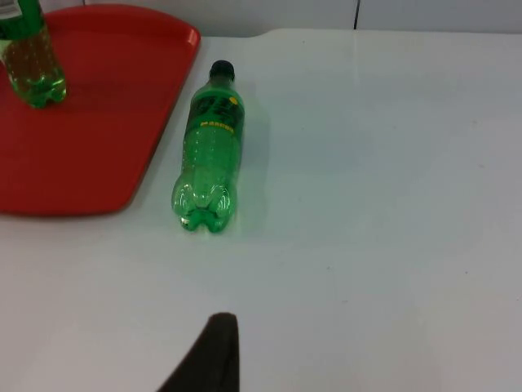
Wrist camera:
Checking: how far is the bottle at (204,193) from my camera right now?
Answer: About 46.1 cm.
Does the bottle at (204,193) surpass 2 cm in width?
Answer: yes
